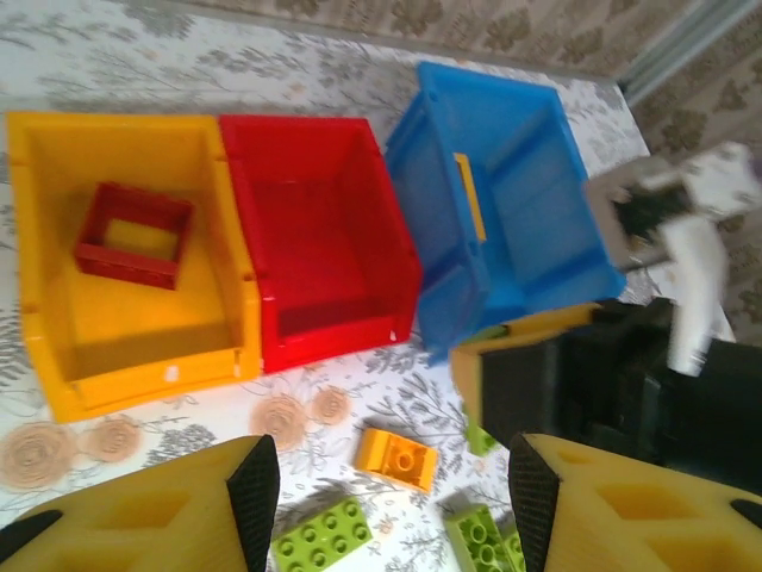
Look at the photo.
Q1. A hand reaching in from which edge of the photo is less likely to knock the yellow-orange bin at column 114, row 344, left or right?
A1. right

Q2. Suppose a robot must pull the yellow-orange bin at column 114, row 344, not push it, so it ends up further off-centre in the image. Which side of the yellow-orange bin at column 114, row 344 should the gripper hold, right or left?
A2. left

